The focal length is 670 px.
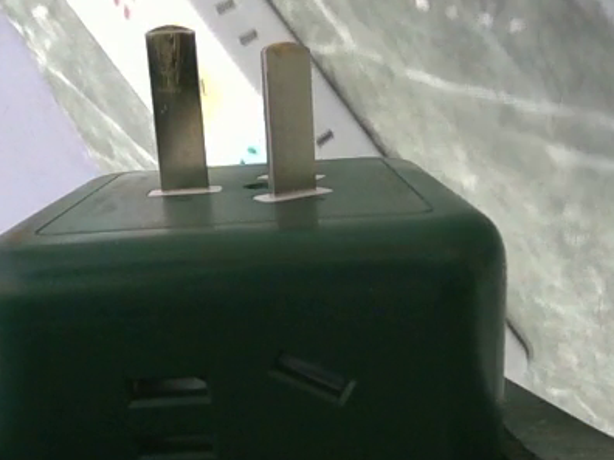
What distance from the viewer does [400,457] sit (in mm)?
71

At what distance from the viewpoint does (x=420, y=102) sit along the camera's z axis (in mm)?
205

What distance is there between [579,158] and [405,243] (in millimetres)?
123

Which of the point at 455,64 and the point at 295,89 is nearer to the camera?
the point at 295,89

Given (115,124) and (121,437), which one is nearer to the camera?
(121,437)

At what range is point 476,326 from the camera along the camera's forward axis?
6.9cm

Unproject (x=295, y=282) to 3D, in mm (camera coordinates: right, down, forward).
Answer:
(-1, 5, 66)

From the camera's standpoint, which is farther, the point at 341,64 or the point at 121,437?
the point at 341,64

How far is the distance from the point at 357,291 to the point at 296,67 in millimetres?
41

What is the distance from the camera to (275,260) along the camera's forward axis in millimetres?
66

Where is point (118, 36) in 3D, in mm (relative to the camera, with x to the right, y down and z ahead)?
(-75, -77, 267)

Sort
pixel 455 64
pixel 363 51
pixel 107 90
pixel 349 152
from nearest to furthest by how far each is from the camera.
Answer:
pixel 455 64 < pixel 363 51 < pixel 349 152 < pixel 107 90

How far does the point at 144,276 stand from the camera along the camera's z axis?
66 mm

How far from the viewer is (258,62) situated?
0.224 meters

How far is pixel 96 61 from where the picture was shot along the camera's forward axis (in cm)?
38.9

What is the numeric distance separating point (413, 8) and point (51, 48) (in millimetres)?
324

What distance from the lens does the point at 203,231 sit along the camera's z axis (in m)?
0.070

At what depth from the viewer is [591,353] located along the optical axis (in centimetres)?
21.2

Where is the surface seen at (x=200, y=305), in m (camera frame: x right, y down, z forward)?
(-0.010, 0.007, 0.066)

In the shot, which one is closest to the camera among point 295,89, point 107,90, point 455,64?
point 295,89

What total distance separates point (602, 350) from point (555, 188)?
0.060m

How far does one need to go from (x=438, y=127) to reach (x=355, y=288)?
0.150 metres

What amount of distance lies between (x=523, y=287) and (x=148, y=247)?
176 millimetres
